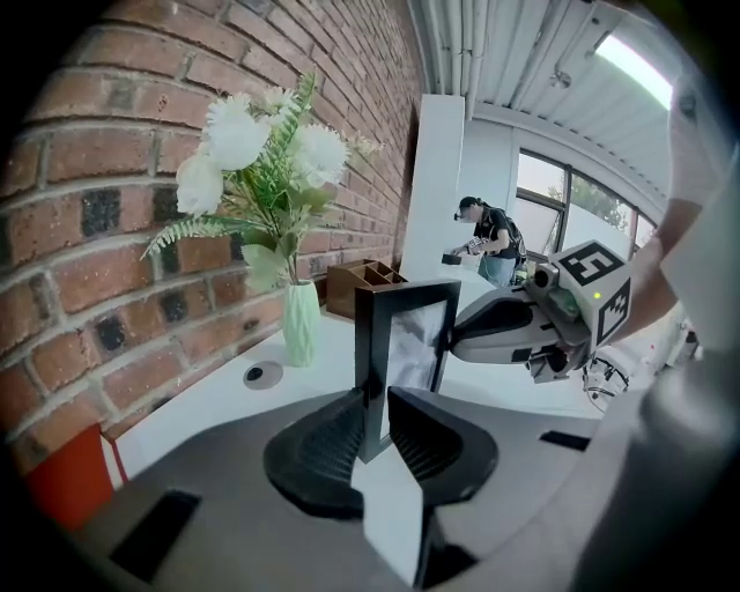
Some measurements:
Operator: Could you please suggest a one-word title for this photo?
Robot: Workspace
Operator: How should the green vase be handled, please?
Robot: Gently, keeping it upright.
Operator: Tell me how far into the scene the round grommet at (261, 374) sits, measured from the camera.
Robot: Approx. 8.5 inches.
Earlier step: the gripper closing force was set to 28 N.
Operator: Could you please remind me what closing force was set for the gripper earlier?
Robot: The gripper closing force was set to 28 N.
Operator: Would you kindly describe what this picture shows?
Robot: Grippers hold a black-framed object over a white desk beside a brick wall, with a vase of white flowers nearby and a person working in the background.
